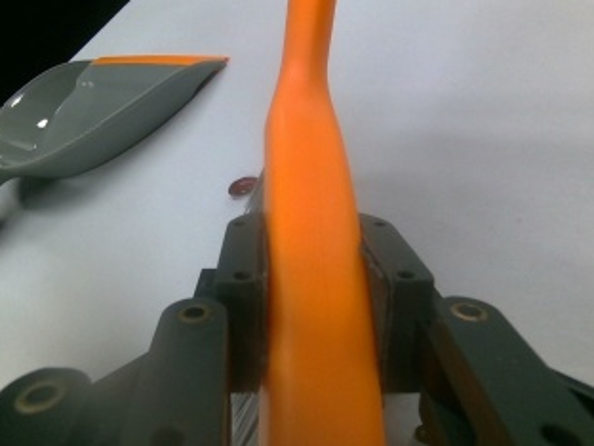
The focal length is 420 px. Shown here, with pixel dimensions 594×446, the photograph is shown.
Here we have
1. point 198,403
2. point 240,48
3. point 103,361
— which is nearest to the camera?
point 198,403

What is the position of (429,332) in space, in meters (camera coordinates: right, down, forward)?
(0.023, 0.019, 0.073)

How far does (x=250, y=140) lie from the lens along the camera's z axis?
21.8 cm

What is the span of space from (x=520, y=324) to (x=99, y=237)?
19.9cm

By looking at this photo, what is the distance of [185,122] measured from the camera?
255mm

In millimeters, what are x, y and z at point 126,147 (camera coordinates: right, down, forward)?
(-110, -49, 261)

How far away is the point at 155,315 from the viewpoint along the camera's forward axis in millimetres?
172

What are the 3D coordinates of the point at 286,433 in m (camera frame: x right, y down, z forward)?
(-0.002, 0.036, 0.070)

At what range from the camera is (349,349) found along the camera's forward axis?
7.7 cm

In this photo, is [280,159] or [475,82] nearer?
[280,159]

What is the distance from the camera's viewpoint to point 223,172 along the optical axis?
8.32 inches

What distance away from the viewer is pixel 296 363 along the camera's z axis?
0.076 m

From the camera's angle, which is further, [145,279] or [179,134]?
[179,134]

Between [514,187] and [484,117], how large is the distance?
3.7 centimetres

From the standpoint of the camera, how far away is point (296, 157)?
9.2 cm

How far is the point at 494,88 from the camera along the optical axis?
174mm

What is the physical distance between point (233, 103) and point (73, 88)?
19.7cm

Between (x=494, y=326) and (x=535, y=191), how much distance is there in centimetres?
9.2

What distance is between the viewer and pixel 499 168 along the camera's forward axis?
151 millimetres

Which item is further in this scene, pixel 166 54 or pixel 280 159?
pixel 166 54

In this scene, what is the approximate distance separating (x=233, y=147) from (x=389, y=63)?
0.090 metres

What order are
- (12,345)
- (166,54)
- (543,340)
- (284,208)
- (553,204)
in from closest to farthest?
(284,208), (543,340), (553,204), (12,345), (166,54)

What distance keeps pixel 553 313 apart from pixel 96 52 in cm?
44.3
